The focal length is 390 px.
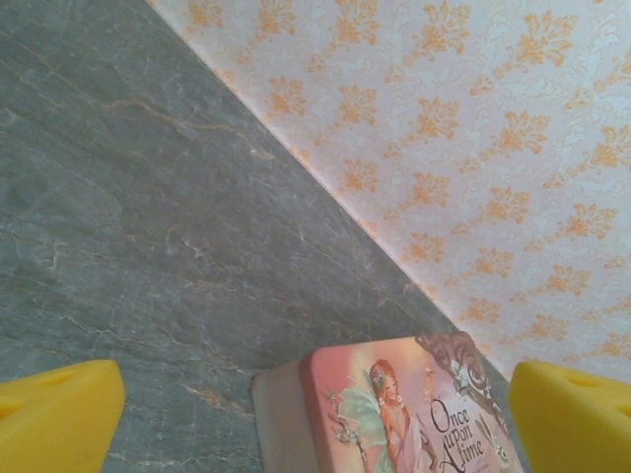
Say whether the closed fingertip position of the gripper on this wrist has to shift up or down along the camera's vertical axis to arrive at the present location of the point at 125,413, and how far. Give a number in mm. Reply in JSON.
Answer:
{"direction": "down", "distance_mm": 83}

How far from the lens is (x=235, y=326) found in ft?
1.12

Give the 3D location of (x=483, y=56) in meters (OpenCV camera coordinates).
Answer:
(0.180, -0.189, 0.401)

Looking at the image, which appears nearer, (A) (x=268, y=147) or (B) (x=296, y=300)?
(B) (x=296, y=300)

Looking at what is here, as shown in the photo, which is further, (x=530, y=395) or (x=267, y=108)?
(x=267, y=108)

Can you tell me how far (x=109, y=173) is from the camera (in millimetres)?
328

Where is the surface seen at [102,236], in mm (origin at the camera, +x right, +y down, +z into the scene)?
(-162, 0, 300)

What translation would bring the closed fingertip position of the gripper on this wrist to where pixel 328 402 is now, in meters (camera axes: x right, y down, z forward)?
(0.011, 0.078, 0.171)

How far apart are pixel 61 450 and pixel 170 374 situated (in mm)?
230

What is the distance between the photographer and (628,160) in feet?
1.35

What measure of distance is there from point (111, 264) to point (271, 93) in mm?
310

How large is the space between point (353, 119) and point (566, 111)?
0.23 m

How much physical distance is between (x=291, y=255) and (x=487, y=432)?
26.1 cm

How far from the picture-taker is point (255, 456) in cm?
30.2

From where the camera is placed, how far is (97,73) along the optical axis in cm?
36.5

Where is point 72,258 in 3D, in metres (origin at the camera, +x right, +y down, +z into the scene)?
(-0.173, 0.015, 0.279)

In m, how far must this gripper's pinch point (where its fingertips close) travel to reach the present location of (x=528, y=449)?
0.05

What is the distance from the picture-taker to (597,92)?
0.39m

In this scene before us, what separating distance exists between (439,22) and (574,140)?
0.20 meters

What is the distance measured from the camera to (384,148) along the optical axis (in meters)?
0.49

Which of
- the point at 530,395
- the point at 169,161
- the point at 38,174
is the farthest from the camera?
the point at 169,161

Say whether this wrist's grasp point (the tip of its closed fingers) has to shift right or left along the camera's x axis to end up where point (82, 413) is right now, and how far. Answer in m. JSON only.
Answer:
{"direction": "left", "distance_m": 0.049}

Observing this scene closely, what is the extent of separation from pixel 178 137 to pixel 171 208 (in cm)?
8.9

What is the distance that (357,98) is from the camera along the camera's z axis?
0.47 metres

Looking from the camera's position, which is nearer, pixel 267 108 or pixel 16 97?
pixel 16 97

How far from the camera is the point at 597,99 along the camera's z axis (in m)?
0.39

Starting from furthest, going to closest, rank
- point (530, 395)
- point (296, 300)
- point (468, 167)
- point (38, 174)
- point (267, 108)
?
point (267, 108)
point (468, 167)
point (296, 300)
point (38, 174)
point (530, 395)
